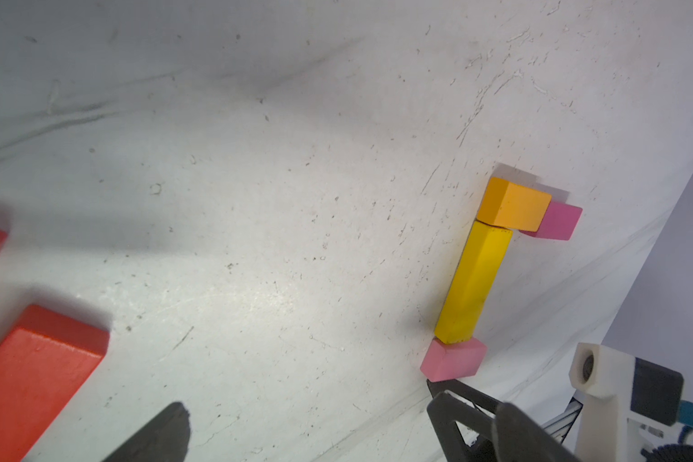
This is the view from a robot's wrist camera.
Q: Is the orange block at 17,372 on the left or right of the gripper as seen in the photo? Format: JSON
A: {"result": "left"}
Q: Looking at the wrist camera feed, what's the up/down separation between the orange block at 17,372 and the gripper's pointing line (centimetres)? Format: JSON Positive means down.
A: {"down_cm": -0.4}
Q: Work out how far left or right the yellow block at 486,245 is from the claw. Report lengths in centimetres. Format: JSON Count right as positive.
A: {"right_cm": 10.0}
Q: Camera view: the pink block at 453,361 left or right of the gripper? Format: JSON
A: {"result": "right"}
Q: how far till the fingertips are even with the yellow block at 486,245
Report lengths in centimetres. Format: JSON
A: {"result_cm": 13.0}
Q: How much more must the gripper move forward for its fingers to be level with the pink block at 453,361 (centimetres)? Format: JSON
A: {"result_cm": 12.1}
